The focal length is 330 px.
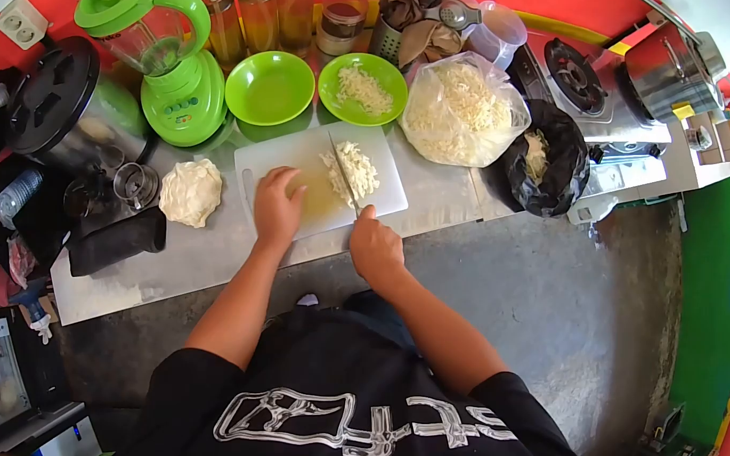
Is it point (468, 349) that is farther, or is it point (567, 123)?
point (567, 123)

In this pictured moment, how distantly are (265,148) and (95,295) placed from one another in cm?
48.0

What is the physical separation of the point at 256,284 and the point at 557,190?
2.110ft

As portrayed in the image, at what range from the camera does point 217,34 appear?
0.486 meters

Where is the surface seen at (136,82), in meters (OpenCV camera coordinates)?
(-0.428, -0.303, 0.476)

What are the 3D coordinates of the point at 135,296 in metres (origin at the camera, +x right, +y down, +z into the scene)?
(-0.457, 0.126, 0.525)

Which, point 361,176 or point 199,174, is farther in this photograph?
point 361,176

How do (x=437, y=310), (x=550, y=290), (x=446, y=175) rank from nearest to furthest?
(x=437, y=310), (x=446, y=175), (x=550, y=290)

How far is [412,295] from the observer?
1.497ft

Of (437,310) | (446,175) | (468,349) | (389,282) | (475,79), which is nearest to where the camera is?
(468,349)

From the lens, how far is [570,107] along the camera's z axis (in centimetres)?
66.6

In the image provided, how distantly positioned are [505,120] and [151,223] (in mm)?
731

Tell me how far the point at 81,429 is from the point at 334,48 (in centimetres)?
192.8

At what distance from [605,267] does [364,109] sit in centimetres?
187.3

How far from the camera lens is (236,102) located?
579 millimetres

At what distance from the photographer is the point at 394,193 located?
0.636 m

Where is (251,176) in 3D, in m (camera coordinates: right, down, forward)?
(-0.215, -0.103, 0.599)

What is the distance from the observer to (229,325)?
0.386 metres

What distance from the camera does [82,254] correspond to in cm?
49.8

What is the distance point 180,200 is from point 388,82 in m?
0.468

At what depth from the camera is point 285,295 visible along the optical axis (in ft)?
4.220

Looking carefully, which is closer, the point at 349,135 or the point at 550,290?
the point at 349,135

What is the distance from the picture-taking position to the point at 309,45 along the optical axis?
0.622m
